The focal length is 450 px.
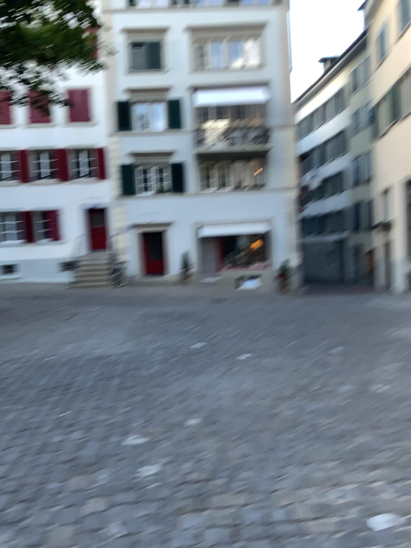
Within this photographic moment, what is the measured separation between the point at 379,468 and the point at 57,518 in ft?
5.92

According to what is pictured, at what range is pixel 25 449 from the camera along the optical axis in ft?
9.88

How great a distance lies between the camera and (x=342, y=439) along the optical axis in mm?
3084

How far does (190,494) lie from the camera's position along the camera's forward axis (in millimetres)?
2412

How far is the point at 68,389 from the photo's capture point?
4215 millimetres

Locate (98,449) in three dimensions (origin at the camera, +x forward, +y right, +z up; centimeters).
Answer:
(298, -70, -119)

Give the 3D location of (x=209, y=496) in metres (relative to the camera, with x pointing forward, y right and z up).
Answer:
(2.39, 0.03, -1.20)

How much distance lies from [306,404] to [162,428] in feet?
4.11

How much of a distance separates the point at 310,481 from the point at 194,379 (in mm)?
2111

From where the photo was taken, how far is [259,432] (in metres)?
3.23

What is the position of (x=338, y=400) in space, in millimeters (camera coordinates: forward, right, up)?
(3859, 1138, -1126)

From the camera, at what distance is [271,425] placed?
11.0 feet

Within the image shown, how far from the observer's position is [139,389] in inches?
165

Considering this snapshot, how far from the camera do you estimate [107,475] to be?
2.65m

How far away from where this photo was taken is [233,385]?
4.34 m
